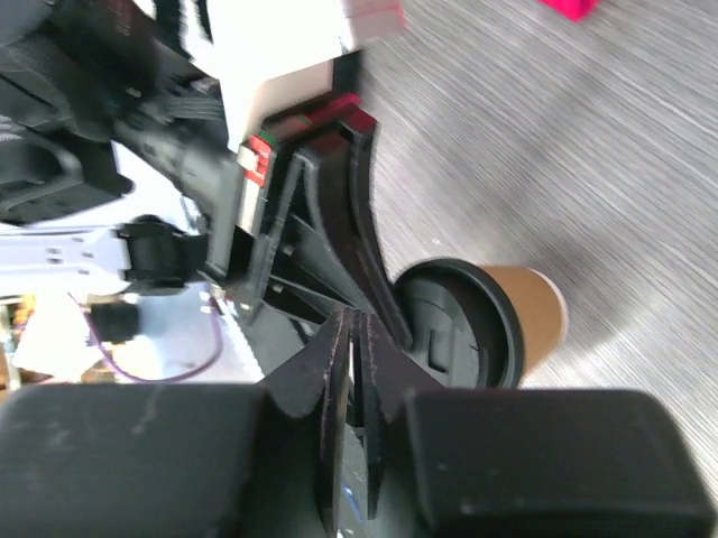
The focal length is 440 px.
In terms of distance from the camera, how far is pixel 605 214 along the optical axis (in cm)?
25.2

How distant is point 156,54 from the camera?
0.606ft

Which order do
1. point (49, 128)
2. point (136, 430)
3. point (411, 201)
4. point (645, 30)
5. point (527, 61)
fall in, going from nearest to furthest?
point (136, 430) < point (49, 128) < point (645, 30) < point (527, 61) < point (411, 201)

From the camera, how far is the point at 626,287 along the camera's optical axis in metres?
0.248

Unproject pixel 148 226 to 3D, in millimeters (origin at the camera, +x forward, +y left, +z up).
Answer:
(496, 241, 47)

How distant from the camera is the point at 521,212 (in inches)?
11.41

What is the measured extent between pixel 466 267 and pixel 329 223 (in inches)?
2.91

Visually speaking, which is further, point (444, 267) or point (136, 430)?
point (444, 267)

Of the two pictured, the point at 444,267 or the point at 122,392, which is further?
the point at 444,267

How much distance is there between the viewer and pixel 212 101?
197mm

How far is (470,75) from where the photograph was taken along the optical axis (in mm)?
305

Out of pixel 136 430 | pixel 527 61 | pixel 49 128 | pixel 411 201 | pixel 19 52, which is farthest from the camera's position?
pixel 411 201

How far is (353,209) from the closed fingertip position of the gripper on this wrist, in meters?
0.072

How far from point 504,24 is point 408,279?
0.185 meters

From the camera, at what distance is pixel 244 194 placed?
182 millimetres

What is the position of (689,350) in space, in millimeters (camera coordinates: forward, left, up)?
(230, -174, -43)

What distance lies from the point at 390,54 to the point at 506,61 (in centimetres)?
10.7

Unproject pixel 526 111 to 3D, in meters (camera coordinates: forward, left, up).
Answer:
(0.279, -0.106, 0.101)

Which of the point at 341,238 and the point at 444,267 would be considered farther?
the point at 444,267

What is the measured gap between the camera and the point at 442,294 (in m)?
0.214

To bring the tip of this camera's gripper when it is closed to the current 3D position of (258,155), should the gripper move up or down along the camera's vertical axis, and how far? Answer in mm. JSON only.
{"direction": "up", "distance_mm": 61}

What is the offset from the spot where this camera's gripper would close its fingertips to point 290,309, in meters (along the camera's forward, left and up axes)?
(0.084, 0.035, -0.004)

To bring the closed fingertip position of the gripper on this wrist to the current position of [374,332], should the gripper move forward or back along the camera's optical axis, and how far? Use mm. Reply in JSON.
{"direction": "back", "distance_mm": 29}

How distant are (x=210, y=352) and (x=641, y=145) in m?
0.620

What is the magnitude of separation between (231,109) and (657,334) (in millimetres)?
244

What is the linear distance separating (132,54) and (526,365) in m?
0.227

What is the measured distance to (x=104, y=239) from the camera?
0.464 m
